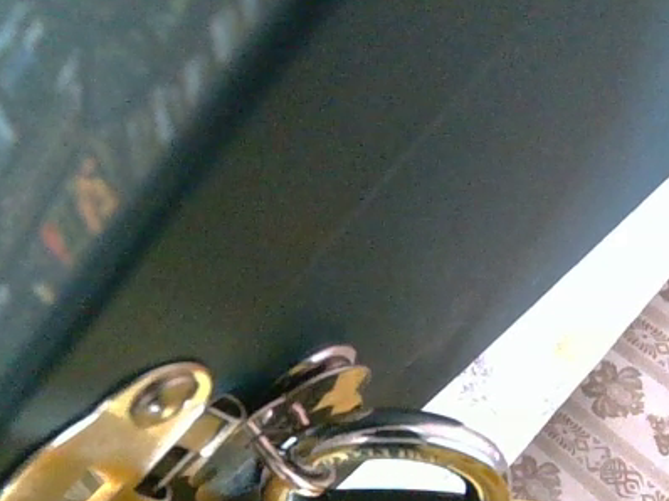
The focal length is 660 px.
So is the brass hasp at <98, 459> further from the camera than 140 mm, would you say?
No.
What is the Euclidean distance between the brass hasp at <98, 459> and the spot at pixel <189, 284>?
19 mm.
Estimate the real-world distance between the spot at pixel <367, 226> and the spot at pixel <646, 330>.
752 mm.
Along the viewing direction, how far away is the spot at pixel <627, 414>?
693 mm.
Estimate how far from the lens the spot at pixel <130, 380> is.
54 mm.
If I'm looking through this camera, how far away is the spot at pixel <189, 284>?
52 mm.
Depth estimate for the spot at pixel <237, 451>, please.
72 mm.
Camera distance of the spot at pixel <646, 330>?
720 mm.
